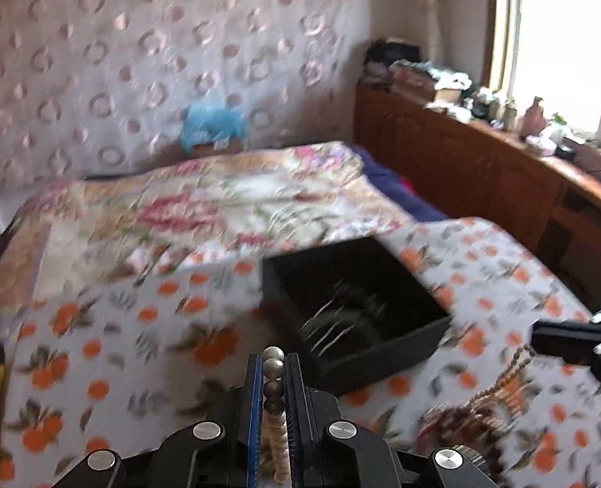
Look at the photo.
Of the spot at pixel column 424, row 402 and the spot at pixel column 168, row 450, the camera is closer to the spot at pixel column 168, row 450.
Of the spot at pixel column 335, row 128 and the spot at pixel column 425, row 120, the more remote from the camera is the spot at pixel column 335, row 128.
The spot at pixel column 345, row 116 has a depth from the camera of 225 centimeters.
Measured in 3D, the distance from the spot at pixel column 168, row 450 to the spot at pixel column 425, row 120 is 193 centimeters.
The direct distance between the spot at pixel column 39, row 267 and the spot at pixel column 462, row 13 works out to 244 centimeters.
